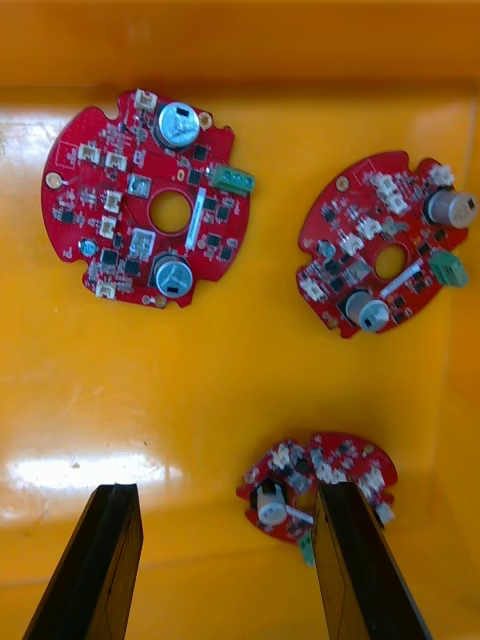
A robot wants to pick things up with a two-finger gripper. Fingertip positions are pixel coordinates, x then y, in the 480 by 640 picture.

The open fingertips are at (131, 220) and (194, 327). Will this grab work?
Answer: Yes

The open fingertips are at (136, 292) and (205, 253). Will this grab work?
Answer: Yes

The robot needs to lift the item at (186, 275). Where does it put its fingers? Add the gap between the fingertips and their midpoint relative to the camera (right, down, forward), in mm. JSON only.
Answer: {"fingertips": [[132, 279], [209, 267]], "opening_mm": 36, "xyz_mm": [-27, -17, 183]}

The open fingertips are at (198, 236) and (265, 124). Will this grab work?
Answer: Yes

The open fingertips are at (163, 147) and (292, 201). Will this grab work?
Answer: No

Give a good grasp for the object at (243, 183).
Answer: [[216, 214], [243, 146]]

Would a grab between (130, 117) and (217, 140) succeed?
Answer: Yes

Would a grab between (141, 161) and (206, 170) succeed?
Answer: No

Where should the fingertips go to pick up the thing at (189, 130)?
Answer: [[129, 125], [219, 131]]

